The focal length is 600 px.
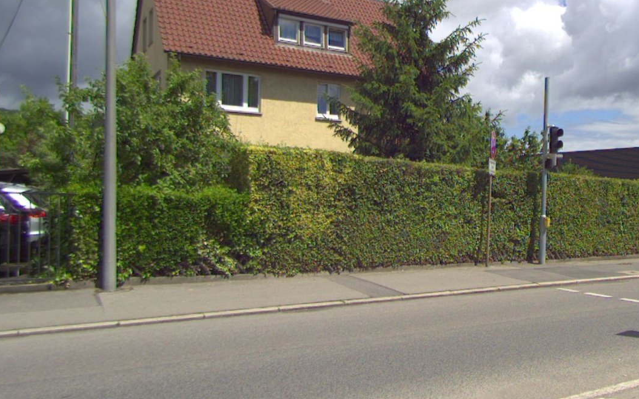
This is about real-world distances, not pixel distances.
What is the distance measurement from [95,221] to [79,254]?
0.51 meters

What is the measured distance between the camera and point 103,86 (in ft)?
31.0

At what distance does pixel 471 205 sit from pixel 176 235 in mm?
6167

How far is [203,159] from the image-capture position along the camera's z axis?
10899mm

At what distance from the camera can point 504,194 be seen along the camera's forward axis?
13.1m

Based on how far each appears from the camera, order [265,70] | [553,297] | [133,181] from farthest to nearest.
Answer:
[265,70]
[133,181]
[553,297]

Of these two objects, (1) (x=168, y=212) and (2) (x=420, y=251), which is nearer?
(1) (x=168, y=212)

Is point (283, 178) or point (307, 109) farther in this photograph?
point (307, 109)

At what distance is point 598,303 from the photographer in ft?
26.7

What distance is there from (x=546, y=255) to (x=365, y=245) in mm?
5118

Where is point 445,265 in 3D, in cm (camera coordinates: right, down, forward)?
(256, 130, 1191)

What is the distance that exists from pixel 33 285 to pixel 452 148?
9.64m

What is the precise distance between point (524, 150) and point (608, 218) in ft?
36.3

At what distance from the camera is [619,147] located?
98.8ft

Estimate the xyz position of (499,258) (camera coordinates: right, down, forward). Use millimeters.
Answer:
(4094, 1293, 13155)

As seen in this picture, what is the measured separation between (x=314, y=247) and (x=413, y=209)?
2256 millimetres

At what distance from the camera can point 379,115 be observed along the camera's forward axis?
51.9ft

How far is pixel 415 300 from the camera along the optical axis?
28.1 feet

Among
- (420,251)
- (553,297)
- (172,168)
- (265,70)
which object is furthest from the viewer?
(265,70)

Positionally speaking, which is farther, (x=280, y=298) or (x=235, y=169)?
(x=235, y=169)

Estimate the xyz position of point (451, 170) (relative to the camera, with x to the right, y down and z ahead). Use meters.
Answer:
(2.81, -0.60, 12.43)

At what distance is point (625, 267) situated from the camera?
12225 mm

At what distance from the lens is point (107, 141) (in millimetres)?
9472
